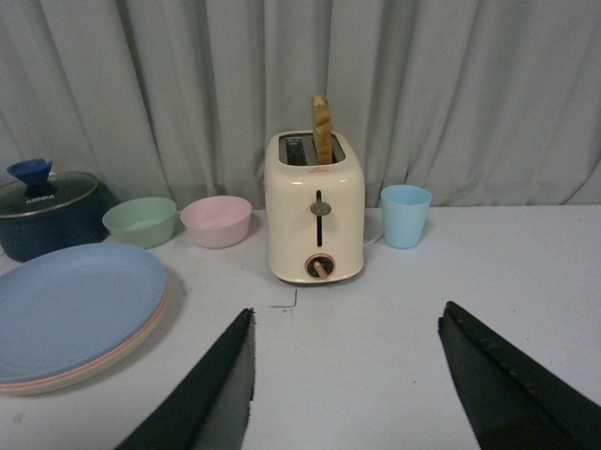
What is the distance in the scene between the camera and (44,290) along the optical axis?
50.9cm

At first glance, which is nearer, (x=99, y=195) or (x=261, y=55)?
(x=261, y=55)

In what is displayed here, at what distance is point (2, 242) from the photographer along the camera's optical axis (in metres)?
0.578

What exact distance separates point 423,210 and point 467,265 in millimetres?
106

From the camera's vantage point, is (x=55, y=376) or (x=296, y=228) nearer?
(x=55, y=376)

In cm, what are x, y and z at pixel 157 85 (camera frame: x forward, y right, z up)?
(58.6, -22.7, 22.7)

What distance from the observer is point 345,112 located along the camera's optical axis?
590mm

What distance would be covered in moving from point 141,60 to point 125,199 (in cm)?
25.6

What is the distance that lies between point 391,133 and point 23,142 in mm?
626

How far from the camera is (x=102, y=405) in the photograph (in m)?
0.366

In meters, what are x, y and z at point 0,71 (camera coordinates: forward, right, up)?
(0.568, -0.460, 0.242)

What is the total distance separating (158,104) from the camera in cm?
60.1

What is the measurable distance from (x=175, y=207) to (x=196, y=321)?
25.8 centimetres

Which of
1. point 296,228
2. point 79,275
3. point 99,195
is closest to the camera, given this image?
point 296,228

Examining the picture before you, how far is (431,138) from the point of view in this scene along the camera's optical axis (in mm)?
619

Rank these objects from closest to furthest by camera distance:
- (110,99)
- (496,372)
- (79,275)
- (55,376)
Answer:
(496,372), (55,376), (79,275), (110,99)

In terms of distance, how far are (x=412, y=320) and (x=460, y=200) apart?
0.345 metres

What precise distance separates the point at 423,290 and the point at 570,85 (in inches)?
15.87

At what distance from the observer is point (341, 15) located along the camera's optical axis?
1.691ft

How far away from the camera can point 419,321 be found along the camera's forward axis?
456 mm

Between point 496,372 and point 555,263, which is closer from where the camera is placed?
point 496,372

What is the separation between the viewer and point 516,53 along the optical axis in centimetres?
55.3

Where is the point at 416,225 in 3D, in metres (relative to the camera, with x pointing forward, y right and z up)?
(0.572, 0.177, 0.006)
